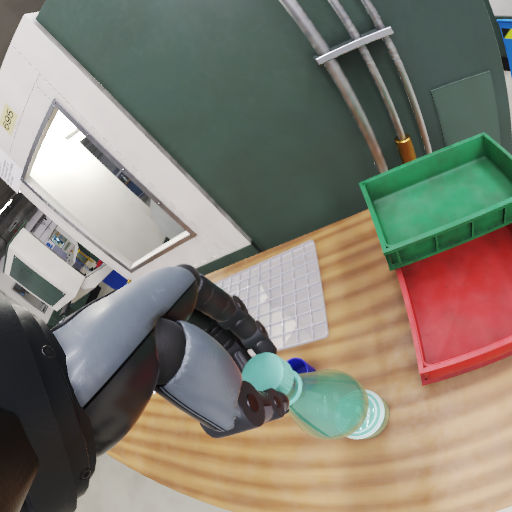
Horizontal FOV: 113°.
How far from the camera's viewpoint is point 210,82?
23.70 inches

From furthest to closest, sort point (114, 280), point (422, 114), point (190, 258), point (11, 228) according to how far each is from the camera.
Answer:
point (11, 228), point (114, 280), point (190, 258), point (422, 114)

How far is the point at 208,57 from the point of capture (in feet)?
1.79

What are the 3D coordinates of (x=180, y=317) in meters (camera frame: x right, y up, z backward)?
(-0.030, -0.025, -0.099)

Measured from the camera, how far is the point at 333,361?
1.584 ft

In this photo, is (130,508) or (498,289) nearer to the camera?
(498,289)

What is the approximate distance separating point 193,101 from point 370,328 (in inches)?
29.34

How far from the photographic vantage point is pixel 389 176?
46.7 centimetres

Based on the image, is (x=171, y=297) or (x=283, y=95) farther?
(x=283, y=95)

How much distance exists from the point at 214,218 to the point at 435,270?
29.75 inches

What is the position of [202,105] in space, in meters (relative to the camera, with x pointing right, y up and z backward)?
(-0.156, 0.438, -0.656)

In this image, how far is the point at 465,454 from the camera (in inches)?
8.69

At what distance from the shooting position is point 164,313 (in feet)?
0.29

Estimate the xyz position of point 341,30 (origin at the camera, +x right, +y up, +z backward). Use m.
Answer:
(0.216, 0.570, -0.455)

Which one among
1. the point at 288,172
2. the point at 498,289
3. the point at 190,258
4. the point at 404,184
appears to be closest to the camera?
the point at 498,289

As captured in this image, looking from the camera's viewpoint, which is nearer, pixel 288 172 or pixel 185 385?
pixel 185 385

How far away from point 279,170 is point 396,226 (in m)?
0.46

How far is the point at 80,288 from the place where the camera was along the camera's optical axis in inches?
50.74

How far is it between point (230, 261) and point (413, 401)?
0.92 m

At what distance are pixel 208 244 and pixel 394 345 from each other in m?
0.82

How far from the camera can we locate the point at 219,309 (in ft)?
0.49

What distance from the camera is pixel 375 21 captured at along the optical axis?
372mm

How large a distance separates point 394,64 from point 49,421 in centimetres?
75.4
